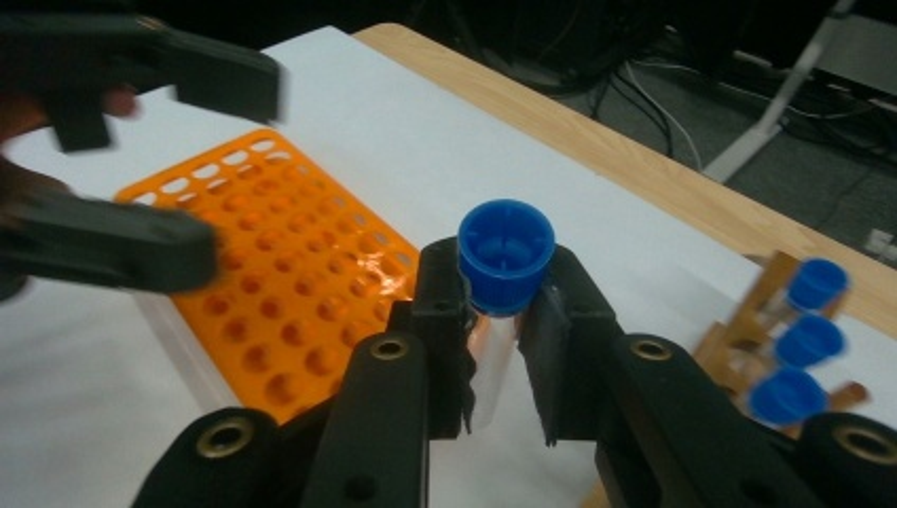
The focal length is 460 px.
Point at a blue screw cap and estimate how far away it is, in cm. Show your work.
Pixel: (819, 280)
Endpoints: (794, 305), (834, 265)
Size in pixels = √((834 - 794)² + (305 - 265)²) = 57 px
True size ≈ 2.1 cm
Depth = focal length · true size / size in pixels = 460 · 2.1 / 57 = 16.9 cm
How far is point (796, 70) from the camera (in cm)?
131.3
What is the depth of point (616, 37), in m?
1.683
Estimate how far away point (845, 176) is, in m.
1.379
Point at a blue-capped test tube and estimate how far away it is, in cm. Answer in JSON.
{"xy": [506, 233], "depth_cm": 7.6}
